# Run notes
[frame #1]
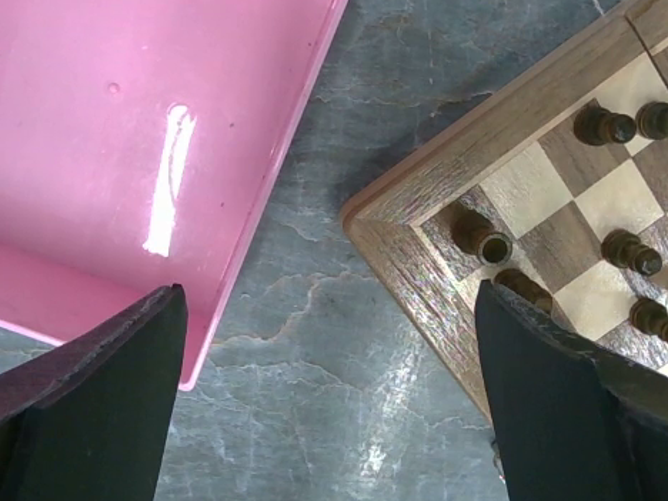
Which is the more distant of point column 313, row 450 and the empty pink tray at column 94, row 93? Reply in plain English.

My answer is point column 313, row 450.

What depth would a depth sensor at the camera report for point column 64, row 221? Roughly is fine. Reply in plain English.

It's roughly 26 cm from the lens.

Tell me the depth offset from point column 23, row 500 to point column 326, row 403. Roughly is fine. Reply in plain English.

About 23 cm.

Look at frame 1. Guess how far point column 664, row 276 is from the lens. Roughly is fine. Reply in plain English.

I'd say 27 cm.

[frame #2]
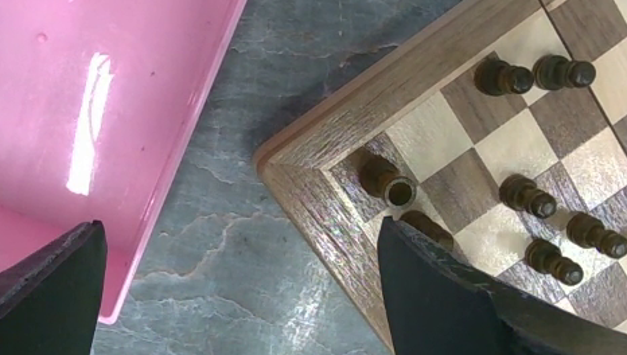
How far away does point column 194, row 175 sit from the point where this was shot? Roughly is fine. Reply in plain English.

It's roughly 27 cm from the lens.

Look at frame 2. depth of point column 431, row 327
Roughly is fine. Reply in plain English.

Close to 11 cm.

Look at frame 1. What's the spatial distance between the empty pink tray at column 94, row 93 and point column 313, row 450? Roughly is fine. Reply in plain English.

~19 cm

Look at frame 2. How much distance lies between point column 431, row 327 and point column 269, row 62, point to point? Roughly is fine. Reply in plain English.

18 cm or so.

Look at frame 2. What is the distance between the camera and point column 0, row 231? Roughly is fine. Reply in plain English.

I'd estimate 23 cm.

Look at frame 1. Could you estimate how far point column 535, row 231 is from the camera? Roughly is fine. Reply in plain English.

26 cm.

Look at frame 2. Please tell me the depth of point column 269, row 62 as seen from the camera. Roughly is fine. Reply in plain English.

That's 27 cm.

